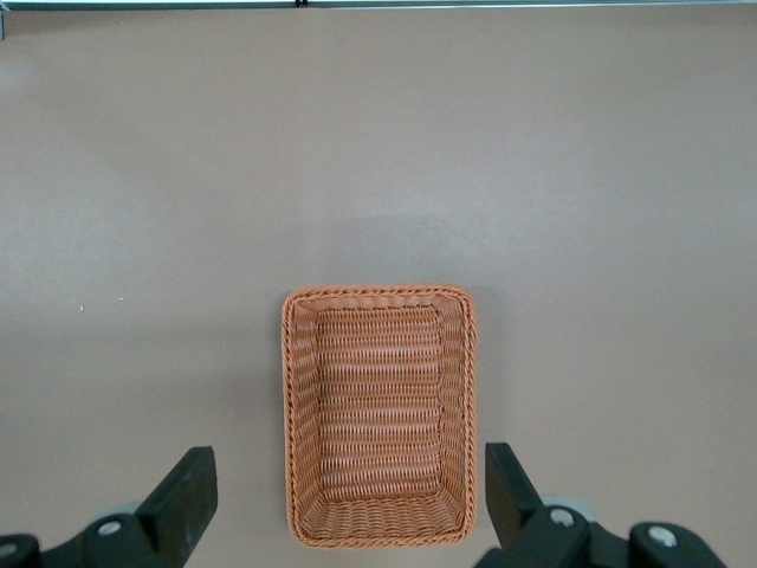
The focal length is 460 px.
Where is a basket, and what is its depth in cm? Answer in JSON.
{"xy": [380, 360], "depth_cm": 63.7}
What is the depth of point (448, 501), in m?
0.630
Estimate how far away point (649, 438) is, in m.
0.643
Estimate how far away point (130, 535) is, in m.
0.100
